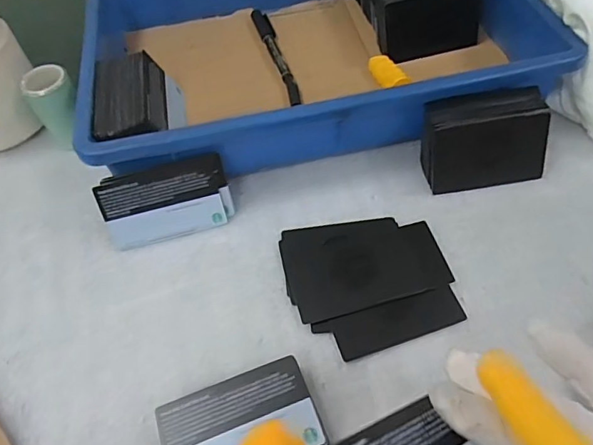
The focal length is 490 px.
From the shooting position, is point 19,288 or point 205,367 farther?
point 19,288

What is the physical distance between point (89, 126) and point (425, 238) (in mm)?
250

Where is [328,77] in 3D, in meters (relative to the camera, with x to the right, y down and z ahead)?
(0.029, -0.129, 0.433)

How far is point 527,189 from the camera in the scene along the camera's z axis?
37.0 centimetres

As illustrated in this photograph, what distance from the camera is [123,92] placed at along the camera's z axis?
0.359m

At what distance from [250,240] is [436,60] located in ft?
0.796

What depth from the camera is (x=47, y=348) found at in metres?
0.329

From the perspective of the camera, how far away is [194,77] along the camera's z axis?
442mm

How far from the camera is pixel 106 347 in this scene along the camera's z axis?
328mm

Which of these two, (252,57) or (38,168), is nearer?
(38,168)

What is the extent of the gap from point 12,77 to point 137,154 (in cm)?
16.6

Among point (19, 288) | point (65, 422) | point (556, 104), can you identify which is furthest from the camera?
point (556, 104)

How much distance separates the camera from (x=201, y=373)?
0.315 meters

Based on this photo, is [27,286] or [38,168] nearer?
[27,286]

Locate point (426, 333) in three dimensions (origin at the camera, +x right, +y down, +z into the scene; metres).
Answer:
(0.084, 0.072, 0.314)

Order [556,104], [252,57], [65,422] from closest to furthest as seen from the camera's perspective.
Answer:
1. [65,422]
2. [556,104]
3. [252,57]

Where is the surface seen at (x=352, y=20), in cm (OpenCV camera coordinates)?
(5.6, -20.1, 48.5)

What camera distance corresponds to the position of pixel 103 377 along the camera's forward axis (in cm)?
31.5

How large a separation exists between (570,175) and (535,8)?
136 millimetres

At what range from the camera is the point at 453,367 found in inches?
8.77

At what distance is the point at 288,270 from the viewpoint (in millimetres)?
343

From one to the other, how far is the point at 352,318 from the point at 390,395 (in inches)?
2.07

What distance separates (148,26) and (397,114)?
278mm
